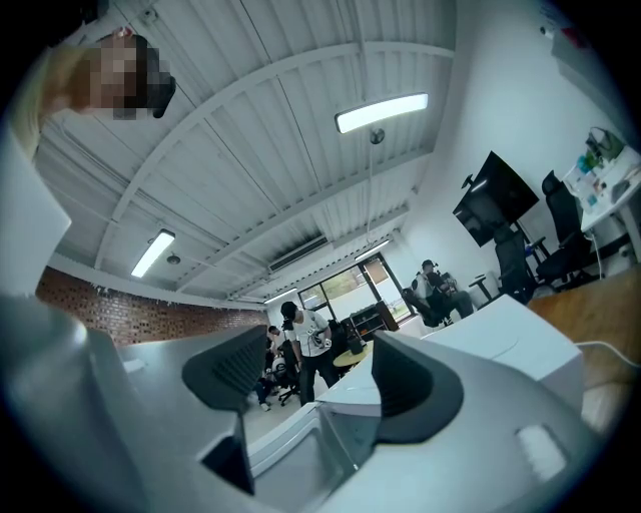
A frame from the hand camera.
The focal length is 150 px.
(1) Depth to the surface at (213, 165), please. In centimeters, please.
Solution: Estimated at 153.5 centimeters.
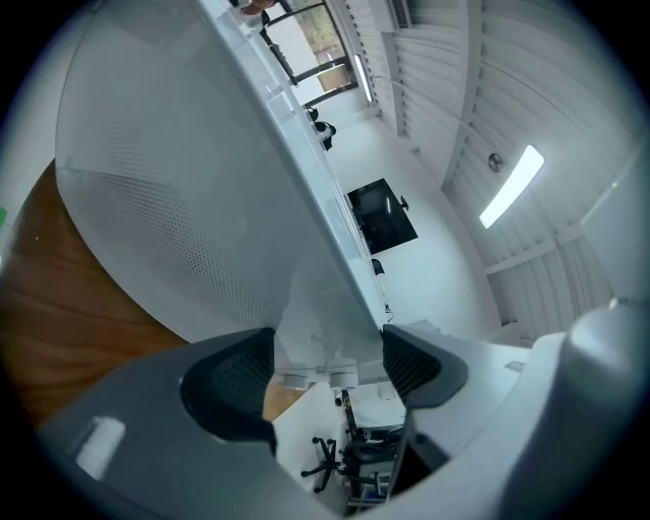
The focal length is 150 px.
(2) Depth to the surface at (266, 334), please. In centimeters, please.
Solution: Estimated at 7.8 centimeters.
